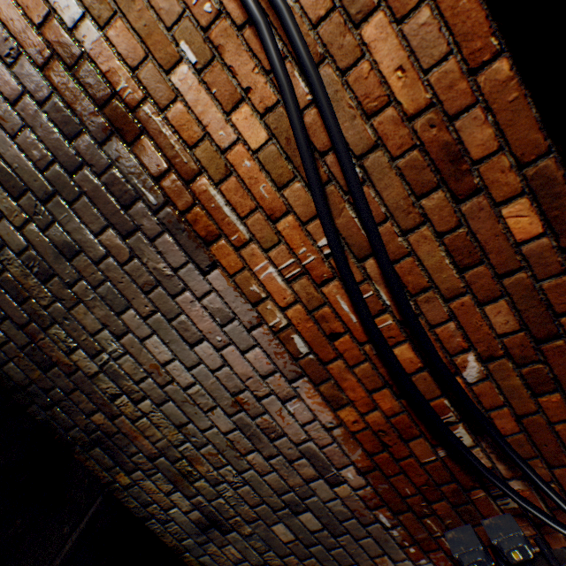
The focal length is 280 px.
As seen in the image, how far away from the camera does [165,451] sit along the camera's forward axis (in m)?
1.50

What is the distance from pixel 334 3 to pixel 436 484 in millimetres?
1974

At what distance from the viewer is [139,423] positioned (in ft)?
4.81

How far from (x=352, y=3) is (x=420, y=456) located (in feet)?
5.83

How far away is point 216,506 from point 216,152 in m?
1.82

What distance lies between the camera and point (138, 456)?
5.03 feet

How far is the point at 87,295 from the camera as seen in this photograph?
4.22 ft

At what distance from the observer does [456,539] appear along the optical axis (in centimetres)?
141

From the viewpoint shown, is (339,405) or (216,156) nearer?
(216,156)

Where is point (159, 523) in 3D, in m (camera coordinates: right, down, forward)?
(-0.73, 1.42, 1.66)

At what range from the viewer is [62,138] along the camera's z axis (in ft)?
3.60

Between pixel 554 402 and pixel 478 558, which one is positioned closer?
pixel 554 402

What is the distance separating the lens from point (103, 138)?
1.08 m

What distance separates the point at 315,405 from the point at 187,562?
142cm

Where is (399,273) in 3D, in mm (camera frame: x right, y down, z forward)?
(443, -35, 1079)

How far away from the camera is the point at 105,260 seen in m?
1.23

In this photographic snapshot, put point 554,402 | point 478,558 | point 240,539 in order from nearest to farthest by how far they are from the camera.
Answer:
point 554,402 < point 478,558 < point 240,539

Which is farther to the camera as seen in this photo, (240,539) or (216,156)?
(240,539)

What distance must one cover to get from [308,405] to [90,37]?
1669mm

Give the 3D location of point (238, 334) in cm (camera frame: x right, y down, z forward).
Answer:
(-20, 23, 126)

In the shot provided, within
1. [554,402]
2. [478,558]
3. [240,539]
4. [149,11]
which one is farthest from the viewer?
[240,539]

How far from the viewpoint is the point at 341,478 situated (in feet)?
4.72

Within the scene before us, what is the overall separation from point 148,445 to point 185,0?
1.91 metres
